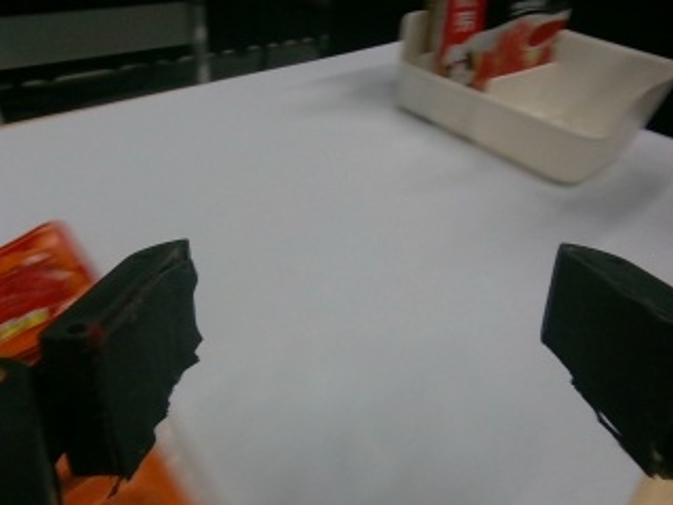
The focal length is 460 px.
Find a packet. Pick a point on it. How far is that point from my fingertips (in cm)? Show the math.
Where the fingertips would meet: at (367, 283), depth ≈ 11.4 cm
Packet: at (493, 36), depth ≈ 43.6 cm
Ahead = object depth - fingertip depth = 43.6 - 11.4 = 32.2 cm
Right of the fingertips ≈ 14.8 cm
Down from the fingertips ≈ -21.5 cm
Distance = √(ahead² + right² + down²) = √(32.2² + 14.8² + (-21.5)²) = 41.5 cm
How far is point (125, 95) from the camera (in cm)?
193.6
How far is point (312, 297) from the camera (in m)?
0.28
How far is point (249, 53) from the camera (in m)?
2.53
